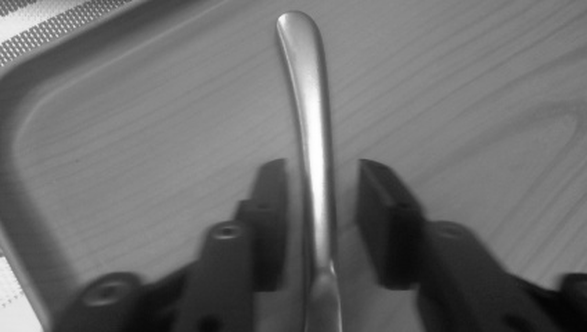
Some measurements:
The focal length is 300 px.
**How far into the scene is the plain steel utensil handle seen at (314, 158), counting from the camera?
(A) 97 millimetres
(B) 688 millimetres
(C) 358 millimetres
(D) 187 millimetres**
A

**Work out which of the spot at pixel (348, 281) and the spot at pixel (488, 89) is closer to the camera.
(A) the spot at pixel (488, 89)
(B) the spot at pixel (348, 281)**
B

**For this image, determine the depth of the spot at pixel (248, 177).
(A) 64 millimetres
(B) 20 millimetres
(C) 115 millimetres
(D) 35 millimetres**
C

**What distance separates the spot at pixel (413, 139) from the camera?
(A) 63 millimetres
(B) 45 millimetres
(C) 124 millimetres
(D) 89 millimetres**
C

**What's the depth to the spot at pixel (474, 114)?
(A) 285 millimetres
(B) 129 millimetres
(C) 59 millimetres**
B

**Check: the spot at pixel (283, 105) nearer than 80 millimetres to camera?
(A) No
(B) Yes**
A

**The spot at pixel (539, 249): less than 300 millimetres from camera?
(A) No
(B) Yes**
B

